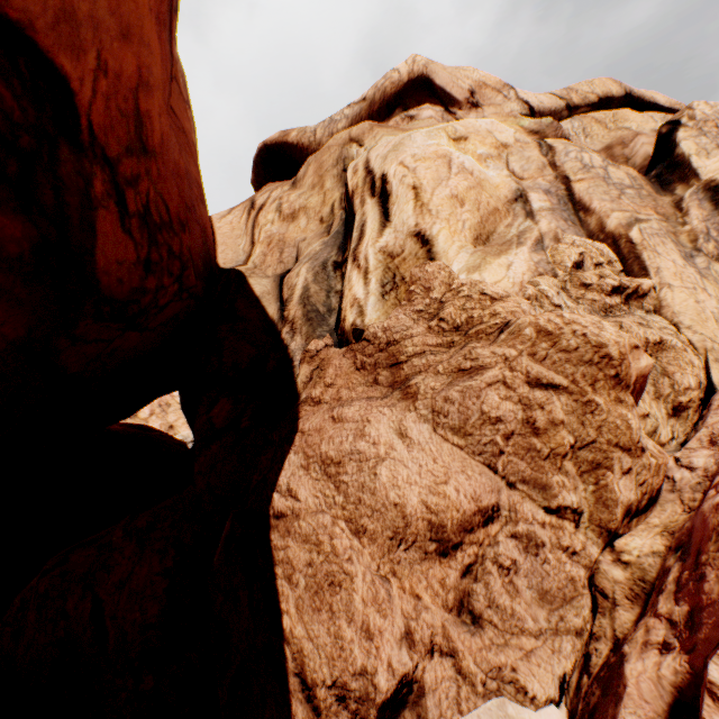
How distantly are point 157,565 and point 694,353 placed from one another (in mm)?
7321

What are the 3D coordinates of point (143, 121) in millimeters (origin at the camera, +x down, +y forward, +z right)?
(-2977, 4504, -2709)

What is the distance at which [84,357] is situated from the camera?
16.7 ft

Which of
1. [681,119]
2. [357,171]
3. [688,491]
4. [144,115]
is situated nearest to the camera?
[688,491]

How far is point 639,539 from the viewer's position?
3.02m

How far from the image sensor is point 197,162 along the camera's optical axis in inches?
271

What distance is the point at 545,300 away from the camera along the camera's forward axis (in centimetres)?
457

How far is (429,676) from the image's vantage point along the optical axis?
112 inches

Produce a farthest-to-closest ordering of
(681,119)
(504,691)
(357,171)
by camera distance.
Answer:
(681,119) > (357,171) > (504,691)

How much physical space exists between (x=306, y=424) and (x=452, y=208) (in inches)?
150

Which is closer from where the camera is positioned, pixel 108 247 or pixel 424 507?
pixel 424 507

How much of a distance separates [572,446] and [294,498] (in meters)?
2.67

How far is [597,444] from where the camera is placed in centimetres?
313

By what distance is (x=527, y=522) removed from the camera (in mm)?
3186

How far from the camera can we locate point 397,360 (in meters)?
4.43

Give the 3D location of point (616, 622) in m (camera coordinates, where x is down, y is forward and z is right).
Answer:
(2.06, 2.80, 2.00)

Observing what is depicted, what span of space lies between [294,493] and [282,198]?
7.37 m

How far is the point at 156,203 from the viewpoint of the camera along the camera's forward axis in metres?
5.10

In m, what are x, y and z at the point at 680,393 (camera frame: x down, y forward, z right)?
(0.39, 4.08, 3.64)

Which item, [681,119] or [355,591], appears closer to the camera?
[355,591]

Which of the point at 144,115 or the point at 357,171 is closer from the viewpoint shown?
the point at 144,115

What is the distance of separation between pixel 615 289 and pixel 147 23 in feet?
21.0

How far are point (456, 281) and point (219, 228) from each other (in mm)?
6980
